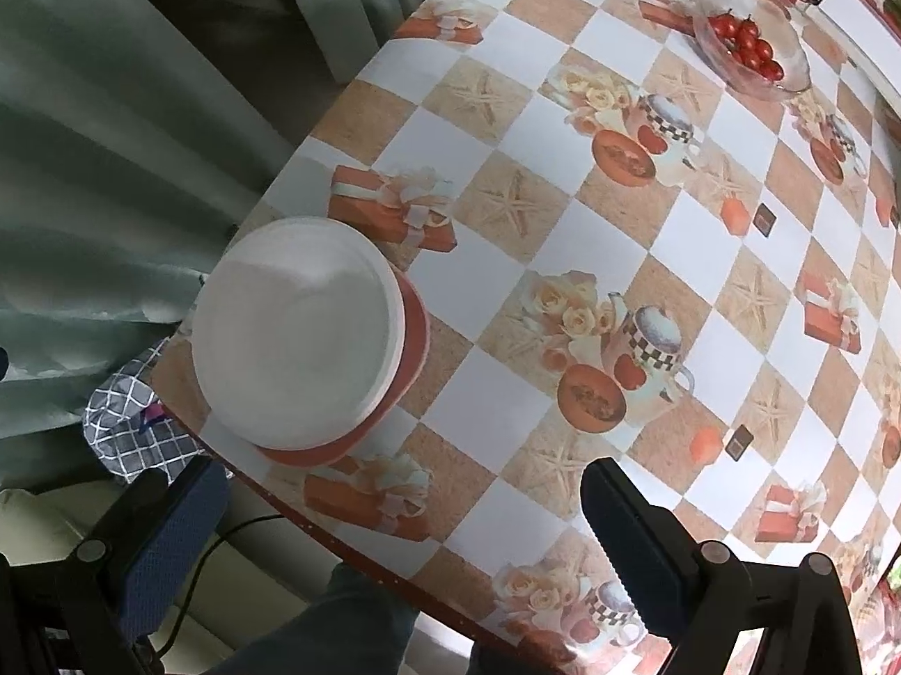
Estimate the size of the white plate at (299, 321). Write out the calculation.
Actual size ≈ 11.9 cm
Opposite edges: (298, 218), (298, 449)
Size in pixels = 449 − 218 = 231 px
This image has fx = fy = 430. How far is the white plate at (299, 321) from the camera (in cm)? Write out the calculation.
Distance = focal length × actual size ÷ size in pixels = 430 × 11.9 ÷ 231 = 22.2 cm
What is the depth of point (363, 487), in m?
0.260
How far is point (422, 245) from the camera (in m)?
0.264
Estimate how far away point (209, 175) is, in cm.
66.5
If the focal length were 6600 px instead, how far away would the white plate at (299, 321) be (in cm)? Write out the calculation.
Distance = focal length × actual size ÷ size in pixels = 6600 × 11.9 ÷ 231 = 340.0 cm
